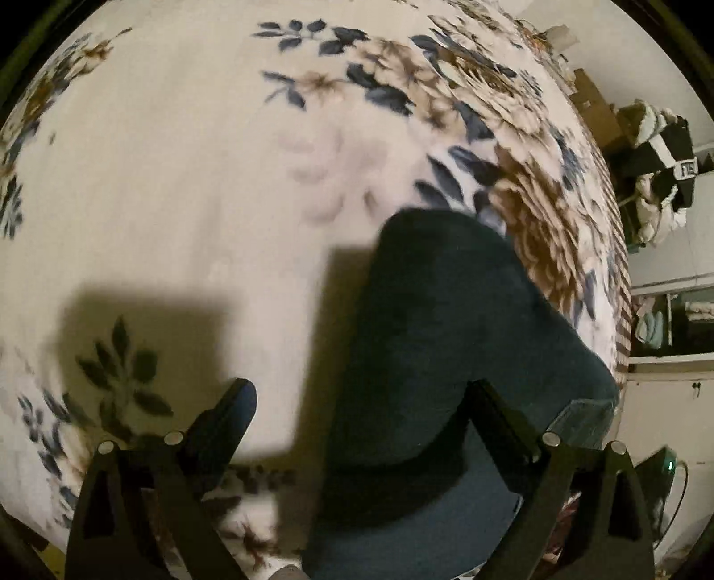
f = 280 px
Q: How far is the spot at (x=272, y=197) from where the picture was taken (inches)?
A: approx. 4.5 in
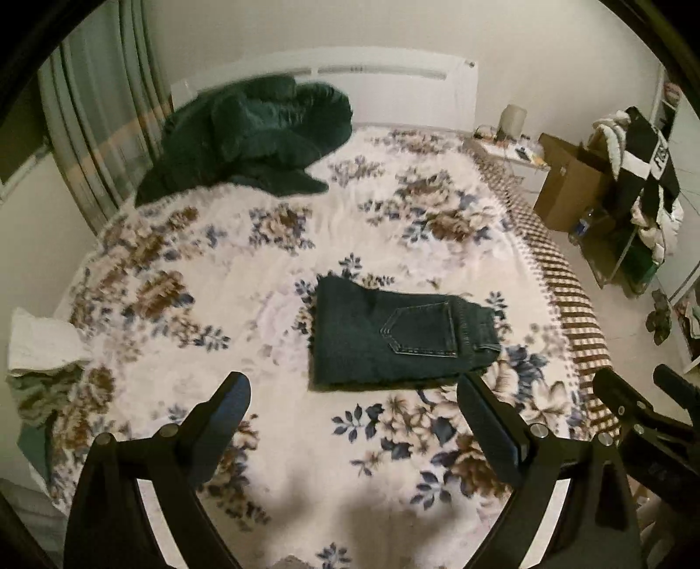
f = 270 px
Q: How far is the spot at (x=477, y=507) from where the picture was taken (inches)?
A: approx. 11.6 in
